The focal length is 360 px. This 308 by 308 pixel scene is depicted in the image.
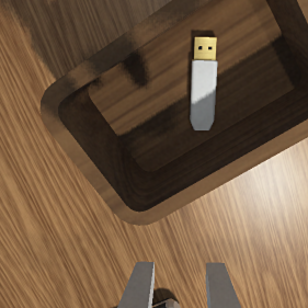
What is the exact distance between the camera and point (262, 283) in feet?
0.832

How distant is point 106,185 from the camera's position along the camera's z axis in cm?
17.5

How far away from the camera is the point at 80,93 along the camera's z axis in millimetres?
198

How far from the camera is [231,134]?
0.200 m

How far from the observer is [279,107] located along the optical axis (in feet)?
0.621
